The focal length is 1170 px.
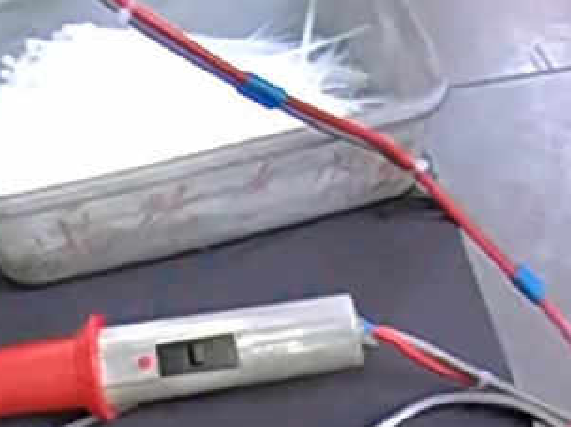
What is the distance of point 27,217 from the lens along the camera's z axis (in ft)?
1.63

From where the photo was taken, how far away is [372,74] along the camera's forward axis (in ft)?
2.04

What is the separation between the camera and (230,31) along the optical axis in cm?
61.8

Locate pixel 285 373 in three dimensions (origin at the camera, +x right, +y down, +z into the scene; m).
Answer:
(0.000, 0.064, 0.472)

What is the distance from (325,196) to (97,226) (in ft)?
0.35

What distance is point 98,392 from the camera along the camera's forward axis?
0.47m

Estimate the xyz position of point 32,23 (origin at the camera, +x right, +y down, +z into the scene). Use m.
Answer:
(-0.130, -0.098, 0.596)

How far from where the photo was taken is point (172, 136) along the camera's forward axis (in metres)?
0.60

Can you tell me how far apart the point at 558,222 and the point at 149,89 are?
1113 mm

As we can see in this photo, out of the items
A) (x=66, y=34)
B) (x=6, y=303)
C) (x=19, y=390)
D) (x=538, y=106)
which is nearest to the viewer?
(x=19, y=390)

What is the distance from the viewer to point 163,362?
46.8 cm

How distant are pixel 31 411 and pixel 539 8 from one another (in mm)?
1641

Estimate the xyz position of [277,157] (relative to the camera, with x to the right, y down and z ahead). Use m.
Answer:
(-0.003, -0.025, 0.510)

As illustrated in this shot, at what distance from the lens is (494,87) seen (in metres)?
1.81

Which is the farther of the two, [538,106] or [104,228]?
[538,106]

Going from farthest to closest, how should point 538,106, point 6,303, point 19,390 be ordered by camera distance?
point 538,106, point 6,303, point 19,390

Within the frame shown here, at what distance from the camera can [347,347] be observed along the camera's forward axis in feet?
1.57

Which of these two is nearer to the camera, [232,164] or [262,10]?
[232,164]

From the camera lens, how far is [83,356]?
0.47 meters

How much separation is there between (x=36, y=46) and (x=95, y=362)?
0.20 metres

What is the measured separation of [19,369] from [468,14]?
5.541ft
